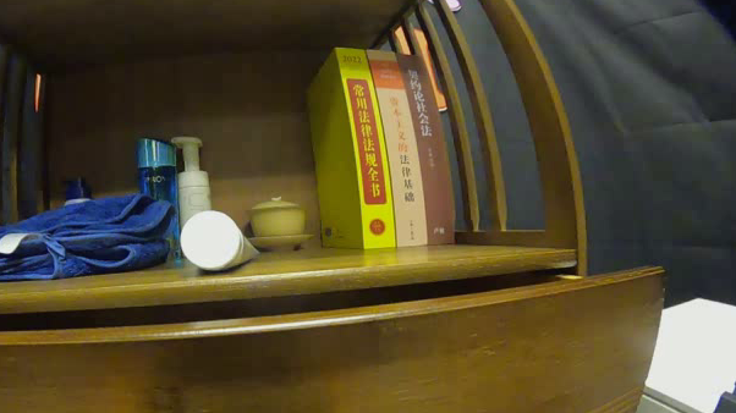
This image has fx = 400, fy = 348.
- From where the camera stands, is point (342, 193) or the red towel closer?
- I can't answer that: there isn't a red towel in the photo.
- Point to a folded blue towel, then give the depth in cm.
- (72, 238), 26.0 centimeters
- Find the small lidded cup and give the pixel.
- (278, 220)
